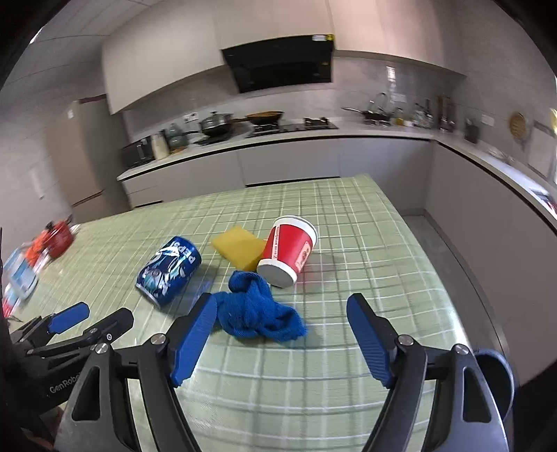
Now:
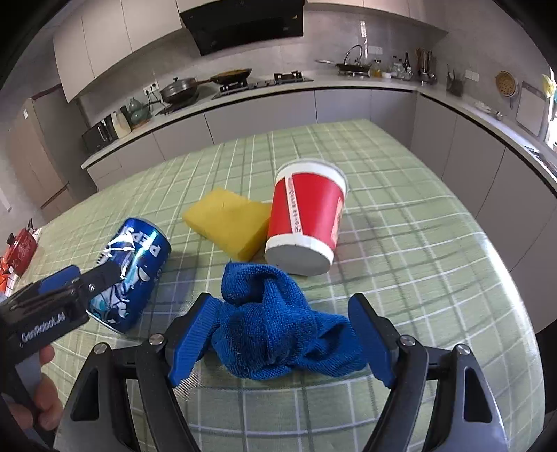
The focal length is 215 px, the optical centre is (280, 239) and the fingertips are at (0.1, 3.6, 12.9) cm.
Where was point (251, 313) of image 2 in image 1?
[240, 297]
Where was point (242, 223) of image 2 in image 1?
[249, 251]
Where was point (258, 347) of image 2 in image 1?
[241, 314]
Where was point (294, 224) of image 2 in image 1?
[273, 254]
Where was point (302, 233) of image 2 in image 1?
[277, 259]
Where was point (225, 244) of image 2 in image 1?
[236, 263]
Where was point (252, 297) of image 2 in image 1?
[243, 288]
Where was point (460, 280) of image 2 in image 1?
[392, 304]
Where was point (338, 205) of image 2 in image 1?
[304, 246]
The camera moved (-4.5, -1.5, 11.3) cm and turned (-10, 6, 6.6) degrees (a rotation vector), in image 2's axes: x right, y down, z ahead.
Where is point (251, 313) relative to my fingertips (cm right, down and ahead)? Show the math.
Match in image 1: (240, 297)
Lens distortion: small
Corrected for the turn = (240, 297) rotated by (10, -6, -6.6) degrees = (223, 265)
Disparity in y = 265 - 313 = -48 px
Pixels from centre = 265 - 239 = 26 px
Depth = (focal length * move down - pixels from centre * move ahead) / disparity = (215 * (-1.5) - 26 * 11.3) / (-48) = (-322.5 - 293.8) / (-48) = -616.3 / (-48) = 12.8 cm
Right of the camera ~ -1.8 cm
Down from the camera ~ 4.6 cm
Offset = (right, down, depth) - fingertips = (-1.8, 4.6, 12.8) - (0.1, 3.6, 12.9) = (-1.9, 1.0, -0.1) cm
Between the fingers? yes
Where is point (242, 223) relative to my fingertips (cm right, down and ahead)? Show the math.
Match in image 1: (249, 251)
Lens distortion: small
Corrected for the turn = (249, 251) rotated by (10, -6, -6.6) degrees = (225, 218)
Disparity in x = 225 - 242 = -17 px
Pixels from centre = 225 - 280 = -55 px
Depth = (focal length * move right - pixels from centre * move ahead) / disparity = (215 * (-4.5) - (-55) * 11.3) / (-17) = (-967.5 - (-621.5)) / (-17) = -346 / (-17) = 20.4 cm
Right of the camera = (x - centre x) * depth / focal length = (242 - 280) * 20.4 / 215 = -3.6 cm
Down from the camera = (y - centre y) * depth / focal length = (223 - 239) * 20.4 / 215 = -1.5 cm
Offset = (right, down, depth) - fingertips = (-3.6, -1.5, 20.4) - (0.1, 3.6, 12.9) = (-3.7, -5.1, 7.5) cm
Between the fingers? no
